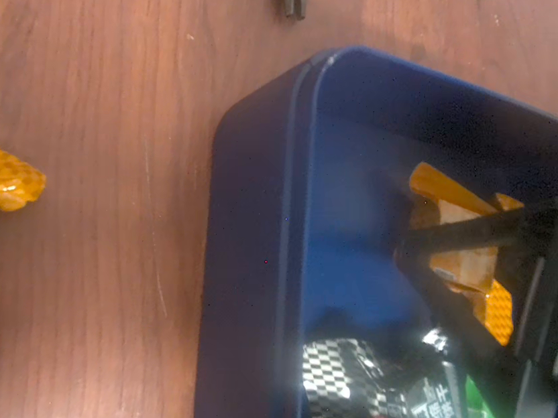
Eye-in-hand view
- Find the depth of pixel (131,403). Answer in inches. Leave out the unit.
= 5.9
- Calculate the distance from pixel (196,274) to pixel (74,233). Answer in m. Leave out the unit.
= 0.045
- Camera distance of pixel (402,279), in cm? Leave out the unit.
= 21.4
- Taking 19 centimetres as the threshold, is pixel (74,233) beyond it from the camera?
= No
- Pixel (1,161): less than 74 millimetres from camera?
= No
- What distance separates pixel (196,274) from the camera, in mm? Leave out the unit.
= 164
